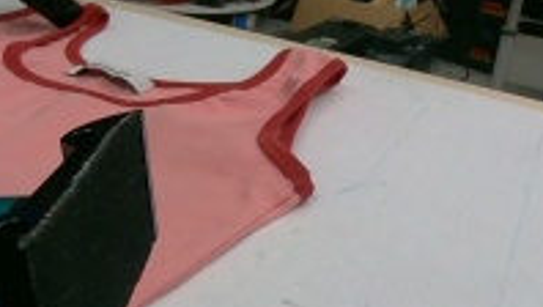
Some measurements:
Depth check: which is nearer the camera, the surface at <404, 220> or the surface at <456, 39>?
(A) the surface at <404, 220>
(B) the surface at <456, 39>
(A)
I'd like to know which is nearer the camera: the surface at <418, 174> or the surface at <53, 80>.
(A) the surface at <53, 80>
(B) the surface at <418, 174>
(B)
The surface at <212, 80> is it farther from camera than the surface at <108, 15>?
(A) No
(B) Yes
(A)
What's the depth of the surface at <42, 80> in this frame?
(A) 35.6 cm
(B) 20.7 cm
(A)
If you measured straight from the surface at <42, 80> to the surface at <53, 80> with a ruler, what would you get?
0.8 cm
The surface at <108, 15> is how far from the surface at <418, 174>?
(A) 75.7 cm
(B) 119.3 cm
(C) 48.0 cm
(D) 30.5 cm
(D)
What's the length of the vector from the surface at <456, 39> to the surface at <404, 220>?
(A) 386.6 cm
(B) 247.5 cm
(C) 158.5 cm
(D) 603.7 cm
(B)
